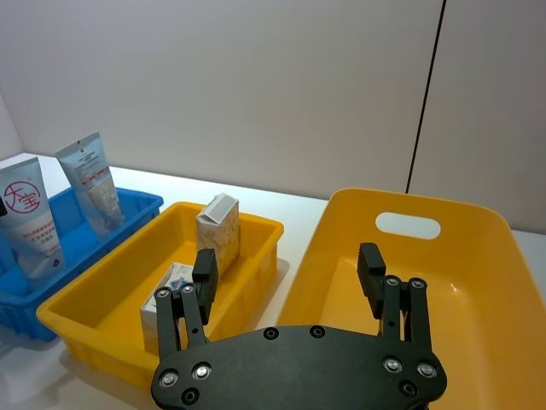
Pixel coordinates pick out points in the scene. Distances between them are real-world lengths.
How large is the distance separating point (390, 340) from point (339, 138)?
1.668 ft

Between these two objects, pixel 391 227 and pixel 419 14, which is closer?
pixel 419 14

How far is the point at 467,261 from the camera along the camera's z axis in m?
0.431

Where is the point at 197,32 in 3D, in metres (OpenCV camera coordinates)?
(-0.131, -0.294, 0.569)

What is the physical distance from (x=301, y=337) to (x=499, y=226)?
1.193 feet

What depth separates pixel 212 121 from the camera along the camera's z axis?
65.3 cm

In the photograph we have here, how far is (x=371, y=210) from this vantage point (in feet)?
1.480

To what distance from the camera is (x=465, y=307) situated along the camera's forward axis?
415 mm

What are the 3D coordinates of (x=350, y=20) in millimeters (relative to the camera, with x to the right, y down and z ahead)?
(112, -269, 489)

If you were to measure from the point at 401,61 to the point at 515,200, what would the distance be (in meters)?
0.301

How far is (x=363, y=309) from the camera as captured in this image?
41.9 centimetres

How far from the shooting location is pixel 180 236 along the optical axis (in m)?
0.520

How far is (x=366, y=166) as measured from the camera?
60.3 centimetres

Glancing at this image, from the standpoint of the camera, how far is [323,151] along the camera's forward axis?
61.4 centimetres

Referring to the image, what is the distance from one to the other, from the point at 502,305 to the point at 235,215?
1.043ft

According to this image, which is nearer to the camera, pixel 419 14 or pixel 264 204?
pixel 419 14

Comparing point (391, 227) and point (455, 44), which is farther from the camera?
point (391, 227)

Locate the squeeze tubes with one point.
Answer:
[90,176]
